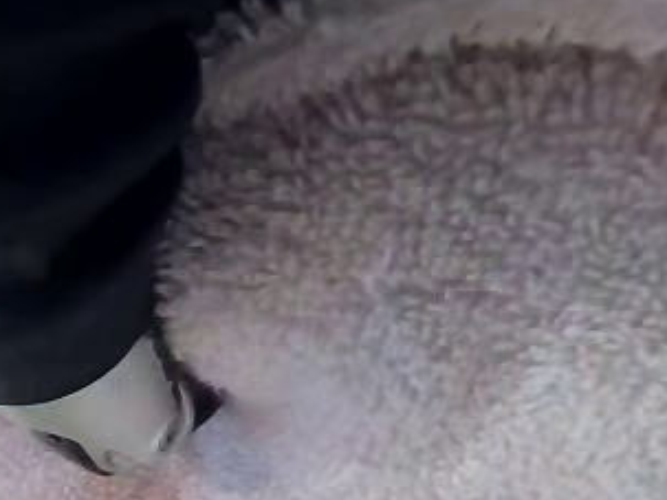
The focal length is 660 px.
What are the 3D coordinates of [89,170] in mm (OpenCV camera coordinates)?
(-24, -8, 66)

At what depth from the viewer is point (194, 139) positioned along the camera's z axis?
0.269 ft

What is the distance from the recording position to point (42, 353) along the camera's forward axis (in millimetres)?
72

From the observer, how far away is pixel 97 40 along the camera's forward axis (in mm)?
61

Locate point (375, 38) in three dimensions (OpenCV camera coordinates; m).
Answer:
(0.005, -0.027, 0.092)

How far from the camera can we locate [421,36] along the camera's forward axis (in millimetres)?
95

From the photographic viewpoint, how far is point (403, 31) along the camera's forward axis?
9.3 cm

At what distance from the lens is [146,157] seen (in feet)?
0.241

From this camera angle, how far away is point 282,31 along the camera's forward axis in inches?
3.44

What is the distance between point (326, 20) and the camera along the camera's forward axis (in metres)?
0.089

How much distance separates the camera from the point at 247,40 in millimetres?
86
